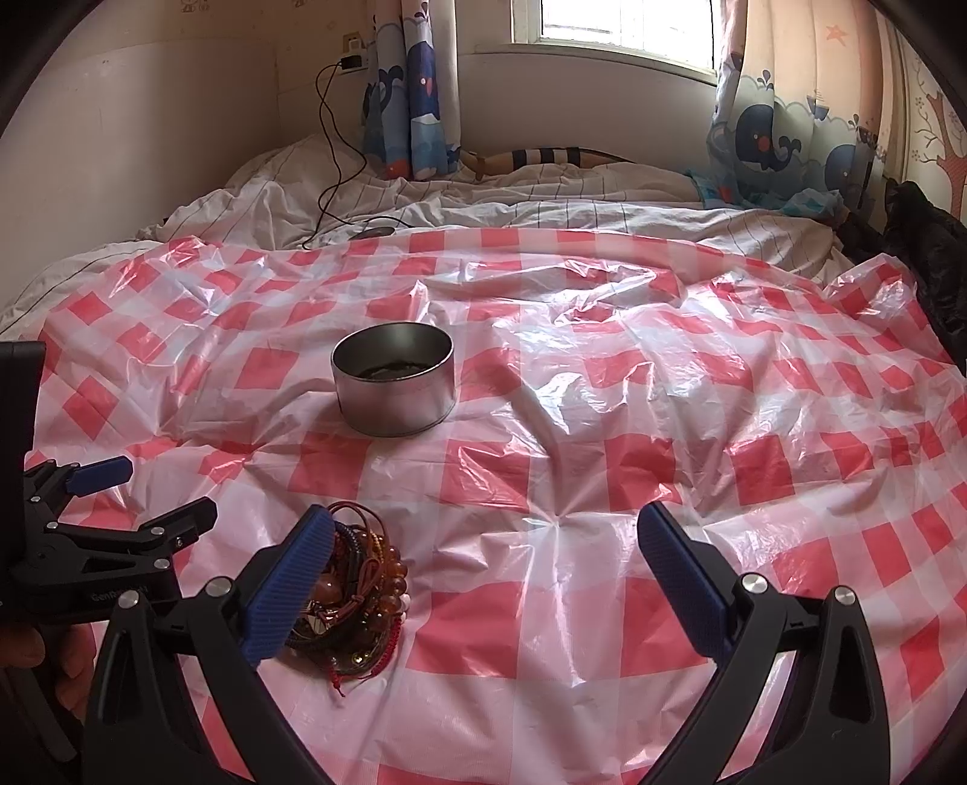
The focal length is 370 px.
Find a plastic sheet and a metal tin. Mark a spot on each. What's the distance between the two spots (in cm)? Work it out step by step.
Plastic sheet: pixel (797, 421), depth ≈ 24.6 cm
Metal tin: pixel (417, 380), depth ≈ 25.4 cm
Gap in the image plane ≈ 32.7 cm
Depth gap = 25.4 − 24.6 = 0.8 cm
Straight-line distance = √(gap in the image plane² + depth gap²) = √(32.7² + 0.8²) = 32.7 cm
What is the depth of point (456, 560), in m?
0.200
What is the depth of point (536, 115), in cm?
79.2
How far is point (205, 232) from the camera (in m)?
0.489
